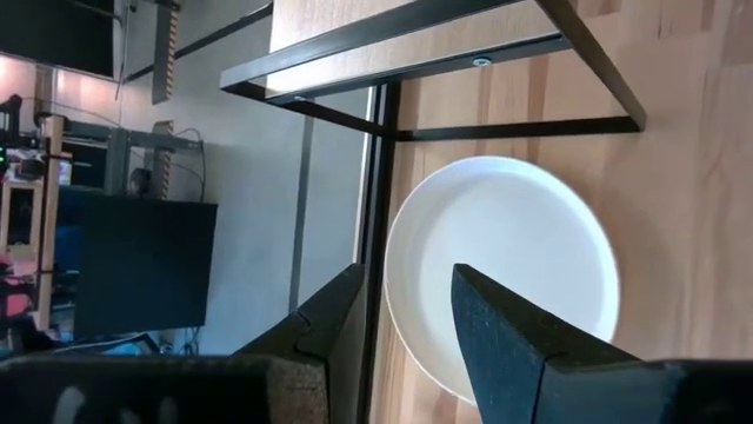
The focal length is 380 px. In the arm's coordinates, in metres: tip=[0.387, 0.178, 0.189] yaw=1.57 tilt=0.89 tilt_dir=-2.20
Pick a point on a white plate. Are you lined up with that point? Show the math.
White plate: pixel (492, 217)
Where the gripper would land if it went straight down: (603, 270)
Gap right in the image ≈ -0.078 m
Gap up in the image ≈ 0.042 m
Image right, in the arm's axes = (cos(yaw), sin(yaw)) = (cos(1.57), sin(1.57)) = (0.001, 1.000)
Image up, in the arm's axes = (-sin(yaw), cos(yaw)) = (-1.000, 0.001)
Move = gap right · image right + gap up · image up = -0.078 · (0.001, 1.000) + 0.042 · (-1.000, 0.001) = (-0.042, -0.078) m
Target = tip + move = (0.387, 0.178) + (-0.042, -0.078) = (0.345, 0.100) m
Distance to move = √((-0.042)² + (-0.078)²) = 0.089 m
Lined up (within 0.02 m)? 0.089 ≥ 0.02, so no
